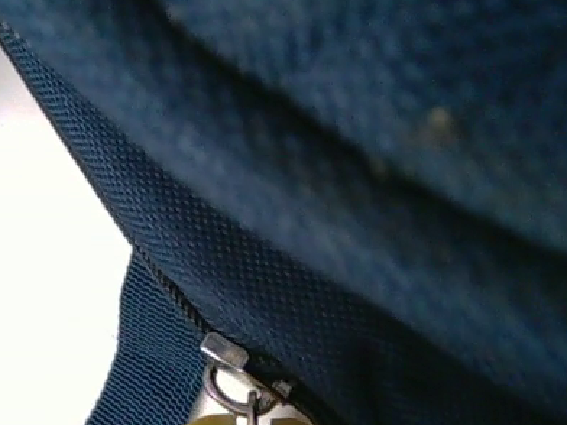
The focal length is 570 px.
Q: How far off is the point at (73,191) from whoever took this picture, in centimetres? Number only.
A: 12.9
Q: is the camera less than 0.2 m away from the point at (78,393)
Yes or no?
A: Yes
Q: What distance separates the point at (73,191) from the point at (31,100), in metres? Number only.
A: 0.026
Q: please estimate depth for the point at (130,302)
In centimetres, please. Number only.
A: 11.6
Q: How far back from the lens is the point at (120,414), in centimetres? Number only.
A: 11.9
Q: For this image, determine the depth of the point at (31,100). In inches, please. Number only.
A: 5.3
